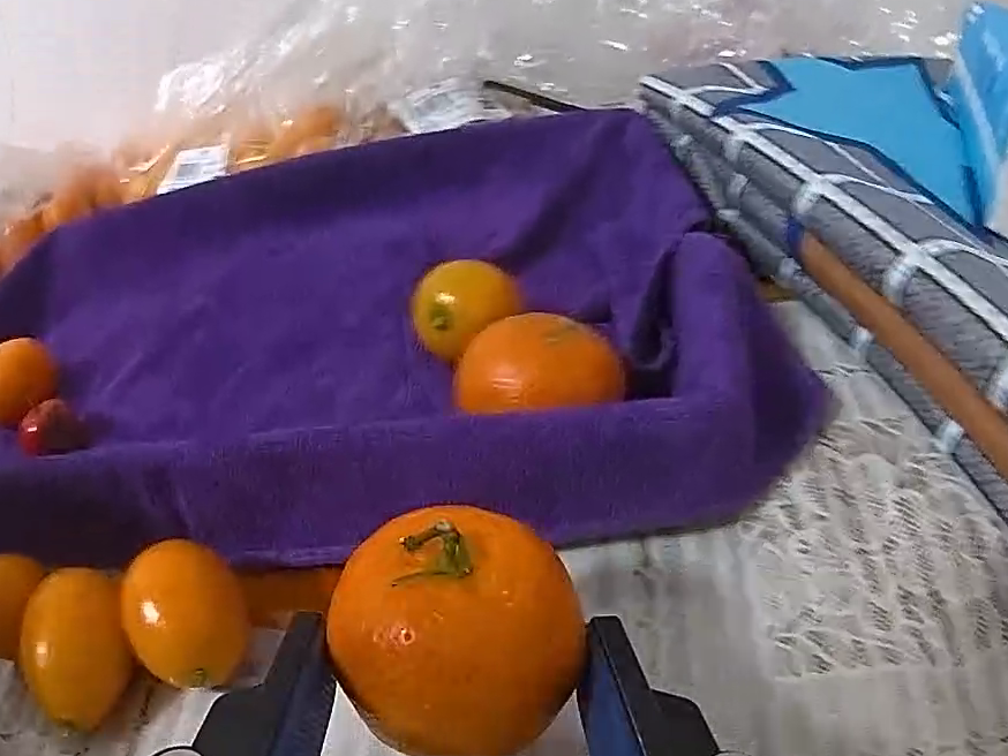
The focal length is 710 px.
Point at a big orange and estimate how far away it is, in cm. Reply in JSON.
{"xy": [453, 632], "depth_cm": 10.0}
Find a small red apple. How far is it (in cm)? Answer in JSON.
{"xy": [51, 428], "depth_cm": 22.6}
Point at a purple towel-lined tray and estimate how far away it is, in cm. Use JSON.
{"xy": [328, 293], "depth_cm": 27.6}
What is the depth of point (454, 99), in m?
0.343
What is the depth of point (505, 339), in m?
0.171
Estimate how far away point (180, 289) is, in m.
0.315
